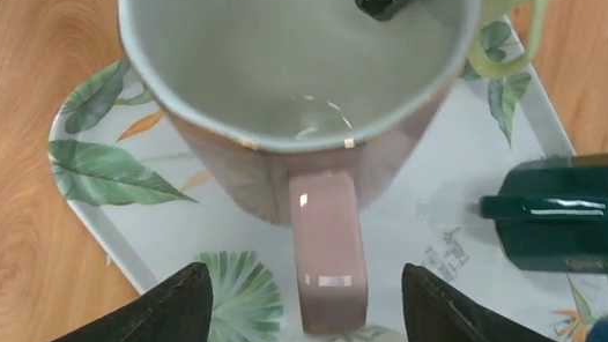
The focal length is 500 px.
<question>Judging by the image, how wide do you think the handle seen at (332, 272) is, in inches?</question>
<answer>0.6 inches</answer>
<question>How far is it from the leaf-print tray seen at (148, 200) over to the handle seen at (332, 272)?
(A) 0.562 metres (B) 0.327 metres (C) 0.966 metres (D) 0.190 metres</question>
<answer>D</answer>
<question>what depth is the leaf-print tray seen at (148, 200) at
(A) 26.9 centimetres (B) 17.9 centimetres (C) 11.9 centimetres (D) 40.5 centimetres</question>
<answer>A</answer>
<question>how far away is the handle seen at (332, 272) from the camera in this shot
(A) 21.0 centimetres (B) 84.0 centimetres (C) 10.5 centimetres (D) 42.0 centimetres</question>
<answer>C</answer>
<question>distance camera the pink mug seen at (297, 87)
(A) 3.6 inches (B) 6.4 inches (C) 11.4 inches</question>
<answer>B</answer>
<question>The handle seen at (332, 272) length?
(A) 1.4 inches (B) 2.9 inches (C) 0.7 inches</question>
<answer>A</answer>
